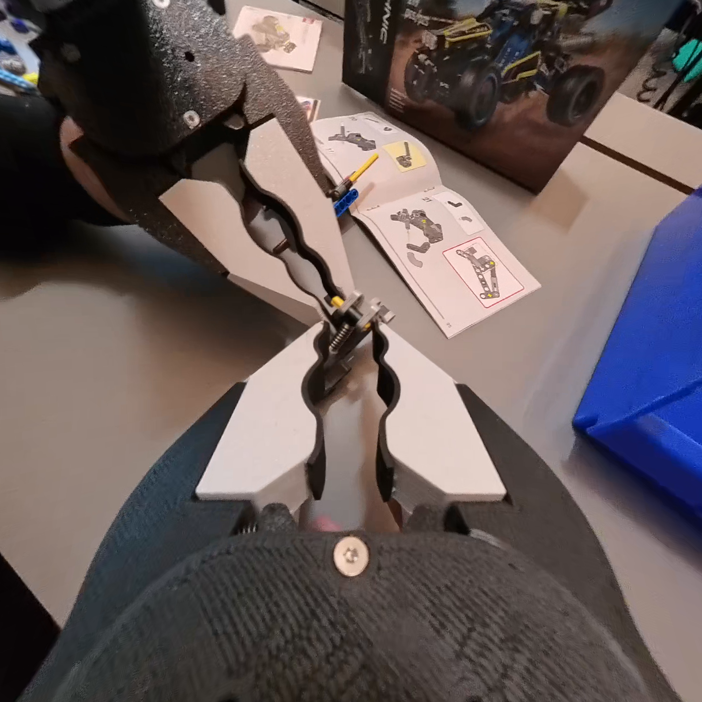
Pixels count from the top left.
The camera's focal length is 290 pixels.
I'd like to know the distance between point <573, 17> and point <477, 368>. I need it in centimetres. Close to 25.4 cm.
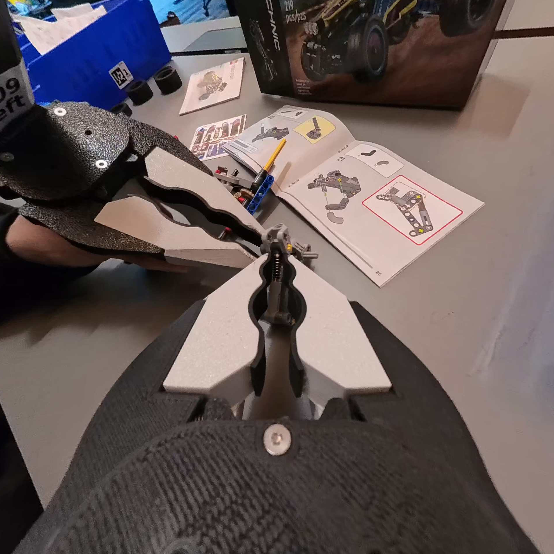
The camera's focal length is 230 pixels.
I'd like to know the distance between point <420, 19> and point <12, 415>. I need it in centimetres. Close to 46.3 cm.
